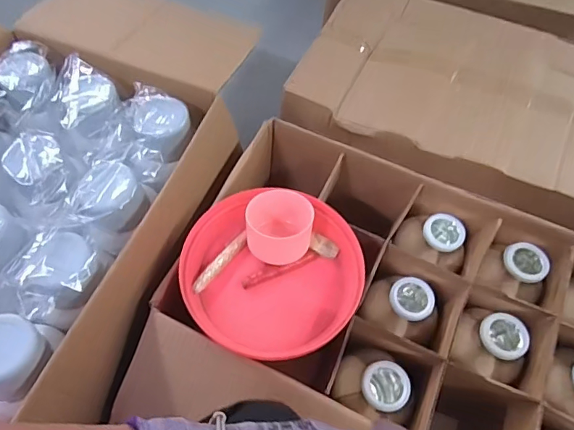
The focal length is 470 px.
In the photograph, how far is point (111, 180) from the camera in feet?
2.113

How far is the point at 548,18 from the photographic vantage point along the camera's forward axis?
3.194 ft

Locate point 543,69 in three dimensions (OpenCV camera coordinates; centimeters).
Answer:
(45.3, -25.7, 86.2)

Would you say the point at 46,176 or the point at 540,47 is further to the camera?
the point at 540,47

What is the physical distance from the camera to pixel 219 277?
625 millimetres

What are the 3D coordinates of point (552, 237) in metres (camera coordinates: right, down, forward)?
(0.382, 0.032, 0.705)

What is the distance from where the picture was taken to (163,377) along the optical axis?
591mm

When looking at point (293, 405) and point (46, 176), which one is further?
point (46, 176)

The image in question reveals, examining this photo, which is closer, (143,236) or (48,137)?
(143,236)

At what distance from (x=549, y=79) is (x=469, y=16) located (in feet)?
0.635

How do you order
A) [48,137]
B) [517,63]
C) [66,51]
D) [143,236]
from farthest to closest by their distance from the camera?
[517,63] > [66,51] > [48,137] > [143,236]

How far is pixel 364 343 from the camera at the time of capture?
654mm

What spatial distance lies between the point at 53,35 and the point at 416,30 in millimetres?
648

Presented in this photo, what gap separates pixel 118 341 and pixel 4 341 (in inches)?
5.31

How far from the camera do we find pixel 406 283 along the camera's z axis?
0.646 m

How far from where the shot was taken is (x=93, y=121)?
706mm

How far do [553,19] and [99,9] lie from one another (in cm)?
86.8

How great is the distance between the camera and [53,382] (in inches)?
20.63

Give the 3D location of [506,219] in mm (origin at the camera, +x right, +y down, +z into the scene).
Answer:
(319, 7, 706)

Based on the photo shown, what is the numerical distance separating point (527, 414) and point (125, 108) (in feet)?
2.248

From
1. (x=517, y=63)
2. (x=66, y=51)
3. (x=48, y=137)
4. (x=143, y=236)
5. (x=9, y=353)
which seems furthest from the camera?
(x=517, y=63)

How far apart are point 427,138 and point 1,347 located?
0.671 metres

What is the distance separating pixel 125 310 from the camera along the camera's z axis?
611 mm
